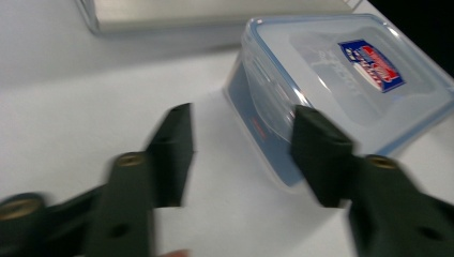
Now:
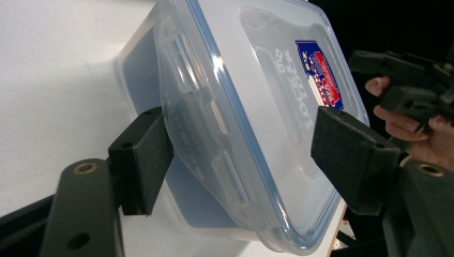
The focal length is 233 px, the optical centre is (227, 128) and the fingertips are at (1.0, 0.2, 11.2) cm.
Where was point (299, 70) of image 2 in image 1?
[343, 60]
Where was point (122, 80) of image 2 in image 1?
[228, 96]
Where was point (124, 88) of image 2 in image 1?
[229, 100]
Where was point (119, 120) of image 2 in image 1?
[229, 120]
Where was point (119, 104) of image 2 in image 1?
[227, 111]
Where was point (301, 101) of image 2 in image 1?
[346, 79]
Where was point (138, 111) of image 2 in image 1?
[239, 111]
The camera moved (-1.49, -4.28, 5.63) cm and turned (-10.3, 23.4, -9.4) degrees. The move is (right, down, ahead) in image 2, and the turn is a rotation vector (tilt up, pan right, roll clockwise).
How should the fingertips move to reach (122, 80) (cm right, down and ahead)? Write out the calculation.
Same point in image 1: (228, 96)
Lens distortion: small
With the camera's turn undone = (228, 96) rotated by (10.3, -23.4, 9.4) degrees = (135, 39)
Parallax in y = 39 − 80 = -41 px
Pixels from centre = 39 − 128 = -89 px
Depth = (focal length × move down − pixels from centre × move ahead) / parallax = (233 × (-4.28) − (-89) × 5.63) / (-41) = (-997.24 − (-501.07)) / (-41) = -496.17 / (-41) = 12.1 cm
Right of the camera = (x − centre x) × depth / focal length = (122 − 227) × 12.1 / 233 = -5.5 cm
Down from the camera = (y − centre y) × depth / focal length = (80 − 128) × 12.1 / 233 = -2.5 cm
From the fingertips = (right, down, depth) − fingertips = (-5.5, -2.5, 12.1) − (1.0, 0.2, 11.2) = (-6.5, -2.7, 0.9) cm
Would the fingertips close on that exact spot? no
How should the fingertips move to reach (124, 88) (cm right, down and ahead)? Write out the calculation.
Same point in image 1: (229, 100)
Lens distortion: small
With the camera's turn undone = (229, 100) rotated by (10.3, -23.4, 9.4) degrees = (136, 44)
Parallax in y = 44 − 88 = -44 px
Pixels from centre = 44 − 128 = -84 px
Depth = (focal length × move down − pixels from centre × move ahead) / parallax = (233 × (-4.28) − (-84) × 5.63) / (-44) = (-997.24 − (-472.92)) / (-44) = -524.32 / (-44) = 11.9 cm
Right of the camera = (x − centre x) × depth / focal length = (124 − 227) × 11.9 / 233 = -5.3 cm
Down from the camera = (y − centre y) × depth / focal length = (88 − 128) × 11.9 / 233 = -2.0 cm
From the fingertips = (right, down, depth) − fingertips = (-5.3, -2.0, 11.9) − (1.0, 0.2, 11.2) = (-6.3, -2.2, 0.7) cm
Would the fingertips close on that exact spot? no
